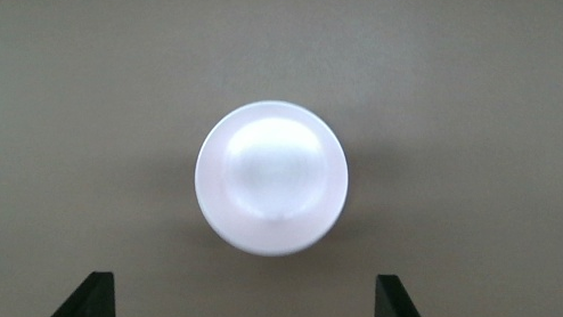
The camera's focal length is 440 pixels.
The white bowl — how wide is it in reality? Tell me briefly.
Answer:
Edge to edge, the white bowl spans 122 mm.
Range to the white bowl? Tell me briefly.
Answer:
In camera coordinates, the white bowl has a depth of 387 mm.
